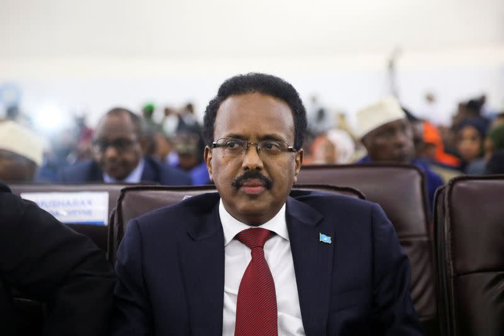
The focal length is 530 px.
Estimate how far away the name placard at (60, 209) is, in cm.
178.7
